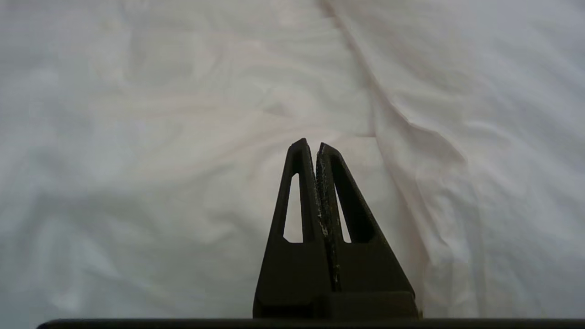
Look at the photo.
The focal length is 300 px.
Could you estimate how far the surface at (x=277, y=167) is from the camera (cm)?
30 centimeters
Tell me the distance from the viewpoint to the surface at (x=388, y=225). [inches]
10 inches
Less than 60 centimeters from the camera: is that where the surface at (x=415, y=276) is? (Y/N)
Y
